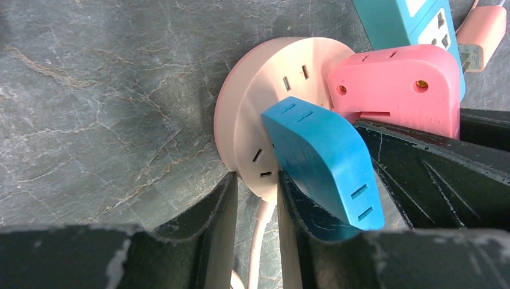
In pixel coordinates where y counts downward from the top row, which of the blue plastic plug located at (323, 156) or the pink plastic plug located at (394, 85) has the smaller y value?
the pink plastic plug
In the camera image, if the gripper moves a little to the right, is it moving away from or toward the pink plastic plug located at (394, 85)?
toward
